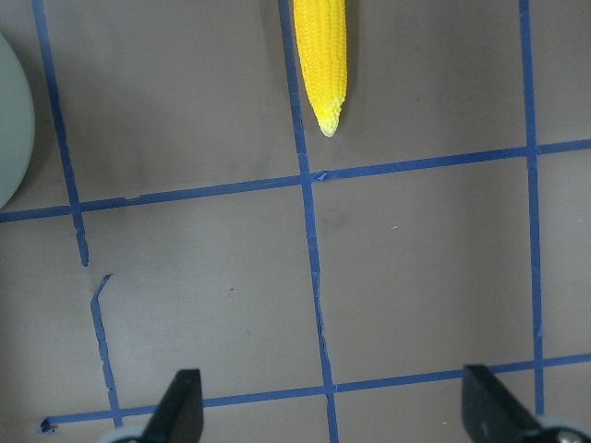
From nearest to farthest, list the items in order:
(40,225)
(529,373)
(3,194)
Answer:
(3,194) < (40,225) < (529,373)

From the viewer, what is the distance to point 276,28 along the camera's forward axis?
42.6cm

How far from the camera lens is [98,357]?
47.9 centimetres

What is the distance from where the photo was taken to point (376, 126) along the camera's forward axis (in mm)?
442

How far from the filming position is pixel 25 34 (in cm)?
42.6

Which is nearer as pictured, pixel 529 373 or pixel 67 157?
pixel 67 157

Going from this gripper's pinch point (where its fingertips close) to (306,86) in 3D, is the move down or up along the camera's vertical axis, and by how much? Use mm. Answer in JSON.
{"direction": "up", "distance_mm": 188}

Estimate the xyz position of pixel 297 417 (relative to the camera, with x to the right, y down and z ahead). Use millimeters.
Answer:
(1, 224, 492)

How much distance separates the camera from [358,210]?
0.455 meters

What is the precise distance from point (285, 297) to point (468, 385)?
338mm

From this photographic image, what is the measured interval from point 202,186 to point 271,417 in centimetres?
27.4

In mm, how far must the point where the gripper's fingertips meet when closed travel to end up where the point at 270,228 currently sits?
305

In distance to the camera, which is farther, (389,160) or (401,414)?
(401,414)

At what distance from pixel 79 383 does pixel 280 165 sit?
33.5cm

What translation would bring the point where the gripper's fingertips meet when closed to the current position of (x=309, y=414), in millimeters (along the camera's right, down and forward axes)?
(3, 163, 331)

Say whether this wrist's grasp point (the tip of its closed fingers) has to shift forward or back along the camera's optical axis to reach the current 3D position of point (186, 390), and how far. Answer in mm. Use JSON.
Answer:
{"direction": "back", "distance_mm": 31}

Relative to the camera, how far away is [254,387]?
0.486 metres

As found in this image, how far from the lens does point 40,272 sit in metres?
0.464

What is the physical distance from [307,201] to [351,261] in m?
0.081

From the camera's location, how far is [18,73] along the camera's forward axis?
1.343 ft

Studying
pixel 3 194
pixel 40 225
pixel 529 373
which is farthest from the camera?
pixel 529 373

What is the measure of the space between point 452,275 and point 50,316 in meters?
0.443

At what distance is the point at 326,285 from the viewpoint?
0.468 m

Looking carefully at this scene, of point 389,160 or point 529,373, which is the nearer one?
point 389,160

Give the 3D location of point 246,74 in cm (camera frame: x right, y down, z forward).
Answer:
(-5.1, -15.0, 43.3)

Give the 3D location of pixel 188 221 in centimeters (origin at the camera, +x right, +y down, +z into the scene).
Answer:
(-11.5, -0.2, 45.6)

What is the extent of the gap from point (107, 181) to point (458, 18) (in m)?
0.394
